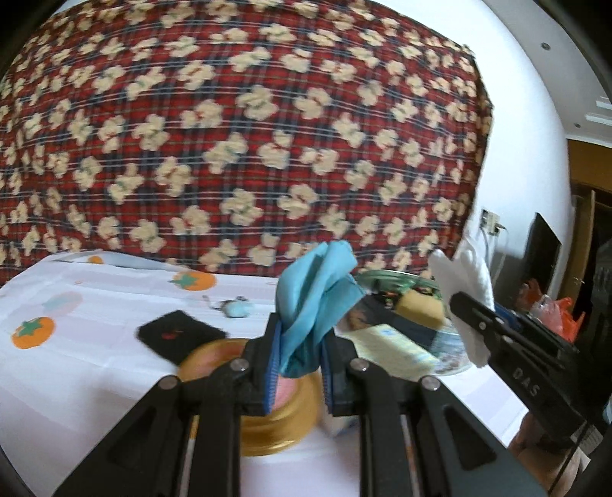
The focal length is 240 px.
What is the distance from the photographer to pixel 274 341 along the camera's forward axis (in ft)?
0.32

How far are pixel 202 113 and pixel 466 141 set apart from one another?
750 millimetres

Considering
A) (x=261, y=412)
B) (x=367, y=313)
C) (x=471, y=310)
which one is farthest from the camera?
(x=367, y=313)

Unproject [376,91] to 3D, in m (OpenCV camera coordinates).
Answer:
(0.180, -0.395, 0.417)

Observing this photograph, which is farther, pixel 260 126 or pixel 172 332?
pixel 260 126

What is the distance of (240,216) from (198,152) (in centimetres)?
15.0

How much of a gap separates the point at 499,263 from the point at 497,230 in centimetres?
19.5

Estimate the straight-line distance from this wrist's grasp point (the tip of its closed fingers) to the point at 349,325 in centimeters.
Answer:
25.6

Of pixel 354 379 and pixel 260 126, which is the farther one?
pixel 260 126

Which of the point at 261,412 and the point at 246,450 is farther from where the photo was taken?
the point at 246,450

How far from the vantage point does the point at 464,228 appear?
599 mm

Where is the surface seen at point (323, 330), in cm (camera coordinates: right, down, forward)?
(1.1, 3.1, 10.1)

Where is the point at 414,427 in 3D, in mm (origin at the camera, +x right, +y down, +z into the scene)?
(38, 55, 57)

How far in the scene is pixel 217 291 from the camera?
16.11 inches

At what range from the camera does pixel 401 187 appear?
1.700 ft

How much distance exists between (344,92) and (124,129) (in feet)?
1.48

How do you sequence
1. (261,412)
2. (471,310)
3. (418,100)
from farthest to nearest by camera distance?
(418,100) → (471,310) → (261,412)

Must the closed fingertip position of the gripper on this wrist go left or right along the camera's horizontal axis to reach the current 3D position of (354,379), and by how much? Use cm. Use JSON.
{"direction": "right", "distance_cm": 1.9}

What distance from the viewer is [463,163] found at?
1.832 feet

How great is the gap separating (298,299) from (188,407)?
7.0cm

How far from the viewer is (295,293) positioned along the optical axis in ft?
0.37

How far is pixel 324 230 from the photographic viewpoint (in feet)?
1.66

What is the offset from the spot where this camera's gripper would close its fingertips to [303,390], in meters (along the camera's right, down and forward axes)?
(0.004, 0.062, 0.026)

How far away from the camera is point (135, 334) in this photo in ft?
0.77

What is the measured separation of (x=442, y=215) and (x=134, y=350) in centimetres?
78.4

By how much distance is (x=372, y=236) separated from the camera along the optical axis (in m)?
0.55

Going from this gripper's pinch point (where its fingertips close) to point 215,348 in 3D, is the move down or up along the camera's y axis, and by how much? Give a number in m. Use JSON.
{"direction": "down", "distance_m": 0.040}
